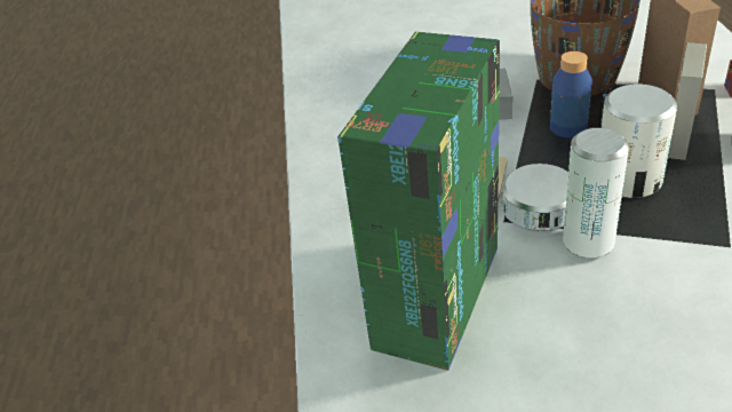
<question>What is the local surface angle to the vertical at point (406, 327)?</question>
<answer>0 deg</answer>
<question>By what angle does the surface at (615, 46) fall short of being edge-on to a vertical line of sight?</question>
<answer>7 deg</answer>
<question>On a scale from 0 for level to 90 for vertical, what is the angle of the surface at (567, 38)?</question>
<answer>85 deg</answer>
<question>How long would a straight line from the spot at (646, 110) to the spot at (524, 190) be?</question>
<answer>152 mm</answer>
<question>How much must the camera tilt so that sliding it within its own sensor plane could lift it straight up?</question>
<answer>39 deg</answer>
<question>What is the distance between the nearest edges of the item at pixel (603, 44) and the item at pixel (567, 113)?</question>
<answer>40 mm</answer>
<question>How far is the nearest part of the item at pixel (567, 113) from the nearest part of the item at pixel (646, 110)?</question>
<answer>66 mm</answer>
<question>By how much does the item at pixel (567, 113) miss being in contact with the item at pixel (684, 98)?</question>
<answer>99 mm</answer>
